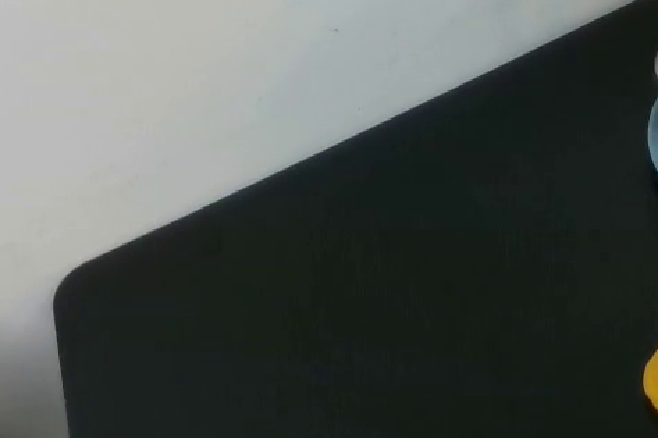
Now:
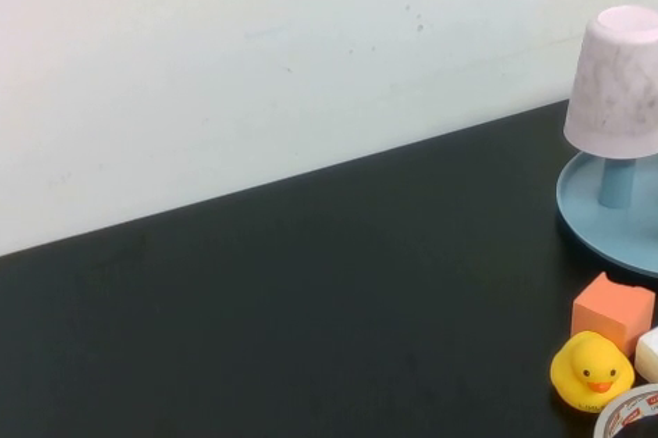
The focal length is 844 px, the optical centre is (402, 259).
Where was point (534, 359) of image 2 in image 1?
[626, 363]
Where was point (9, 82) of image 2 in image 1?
[55, 107]
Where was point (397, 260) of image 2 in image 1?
[475, 241]
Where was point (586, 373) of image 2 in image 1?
out of view
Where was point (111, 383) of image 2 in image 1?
[207, 411]
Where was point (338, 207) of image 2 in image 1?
[410, 174]
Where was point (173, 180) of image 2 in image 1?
[239, 160]
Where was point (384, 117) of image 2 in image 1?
[452, 52]
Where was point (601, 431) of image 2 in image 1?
out of view
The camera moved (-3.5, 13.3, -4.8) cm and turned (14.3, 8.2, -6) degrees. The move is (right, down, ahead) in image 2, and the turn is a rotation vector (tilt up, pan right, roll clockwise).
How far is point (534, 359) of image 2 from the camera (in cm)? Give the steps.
In image 1: (626, 363)
Lens distortion: small
Corrected for the turn = (626, 363) rotated by (-14.3, -8.2, 6) degrees = (487, 600)
Parallax in y = 600 - 359 = 241 px
Pixels from centre = 600 - 259 = 341 px
Depth = (focal length * move down - pixels from centre * move ahead) / parallax = (844 * 13.3 - 341 * (-4.8)) / 241 = (11225.2 - (-1636.8)) / 241 = 12862 / 241 = 53.4 cm
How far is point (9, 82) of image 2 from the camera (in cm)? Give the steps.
In image 1: (55, 107)
Lens distortion: small
Corrected for the turn = (55, 107) rotated by (-14.3, -8.2, 6) degrees = (-80, 272)
Parallax in y = 272 - 82 = 190 px
Pixels from centre = 272 - 259 = 13 px
Depth = (focal length * move down - pixels from centre * move ahead) / parallax = (844 * 13.3 - 13 * (-4.8)) / 190 = (11225.2 - (-62.4)) / 190 = 11287.6 / 190 = 59.4 cm
